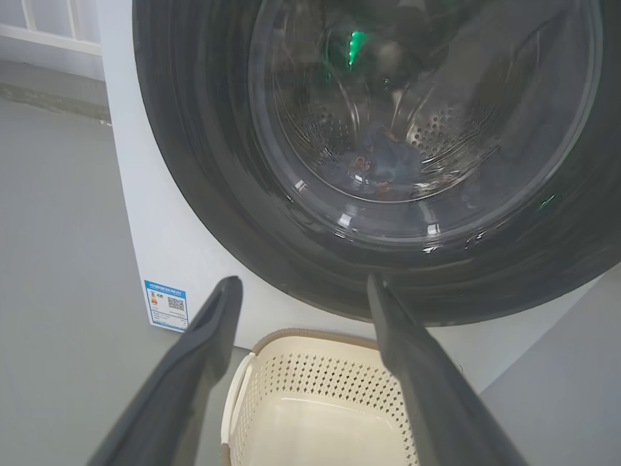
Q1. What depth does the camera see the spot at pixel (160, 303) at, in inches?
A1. 19.8

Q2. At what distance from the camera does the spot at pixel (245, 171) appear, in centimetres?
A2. 32.8

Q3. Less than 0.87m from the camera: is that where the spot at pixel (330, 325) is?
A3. Yes

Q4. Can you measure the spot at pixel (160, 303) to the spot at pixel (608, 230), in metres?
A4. 0.568

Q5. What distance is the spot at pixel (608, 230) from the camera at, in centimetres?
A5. 26.9

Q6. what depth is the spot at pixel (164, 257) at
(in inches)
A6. 17.3

